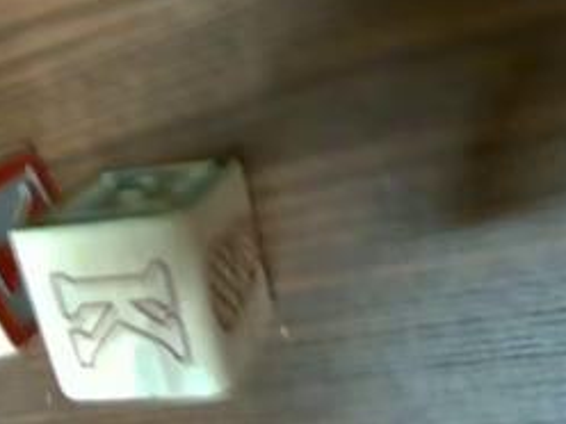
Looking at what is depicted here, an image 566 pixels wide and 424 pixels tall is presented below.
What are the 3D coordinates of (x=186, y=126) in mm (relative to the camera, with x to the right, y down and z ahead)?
(-17, -15, 129)

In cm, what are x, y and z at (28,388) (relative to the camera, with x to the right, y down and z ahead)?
(-5.7, 4.0, 16.2)

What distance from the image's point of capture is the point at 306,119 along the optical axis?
0.404 feet

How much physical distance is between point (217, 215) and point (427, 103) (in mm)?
37

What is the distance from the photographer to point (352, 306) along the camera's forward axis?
0.134 metres

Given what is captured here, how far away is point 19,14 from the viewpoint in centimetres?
12.9

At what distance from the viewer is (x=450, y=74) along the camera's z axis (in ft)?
0.378

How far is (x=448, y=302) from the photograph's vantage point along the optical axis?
0.422 feet

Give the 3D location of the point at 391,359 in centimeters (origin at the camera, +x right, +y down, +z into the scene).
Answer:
(1.9, 2.7, 13.6)

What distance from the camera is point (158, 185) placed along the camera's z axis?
0.120 meters

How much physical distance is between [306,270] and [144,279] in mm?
37

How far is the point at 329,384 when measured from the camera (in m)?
0.141

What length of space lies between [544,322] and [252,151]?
0.057 m

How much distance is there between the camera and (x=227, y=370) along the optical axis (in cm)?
11.1

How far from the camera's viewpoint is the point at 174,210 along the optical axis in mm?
104
